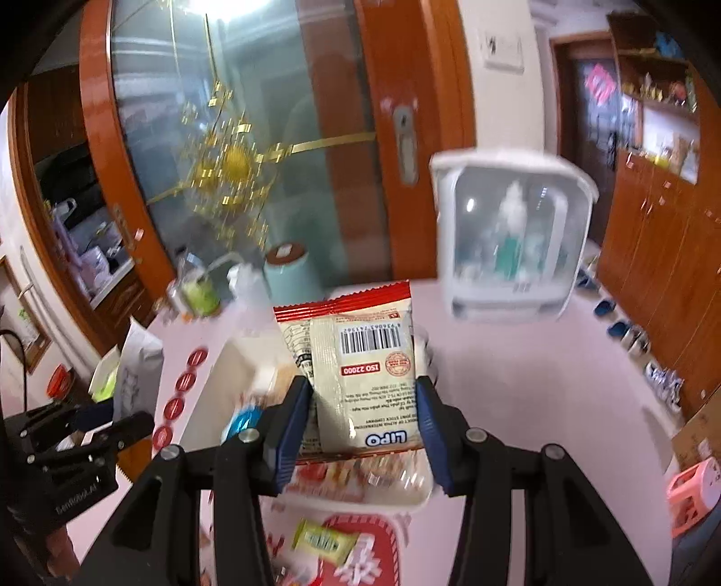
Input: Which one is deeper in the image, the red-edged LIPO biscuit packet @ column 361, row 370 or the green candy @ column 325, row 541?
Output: The more distant is the green candy.
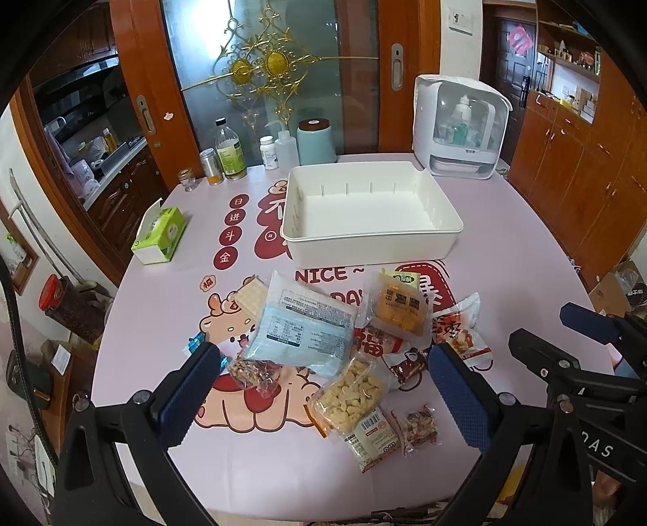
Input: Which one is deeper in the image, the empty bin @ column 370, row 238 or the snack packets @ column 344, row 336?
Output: The more distant is the empty bin.
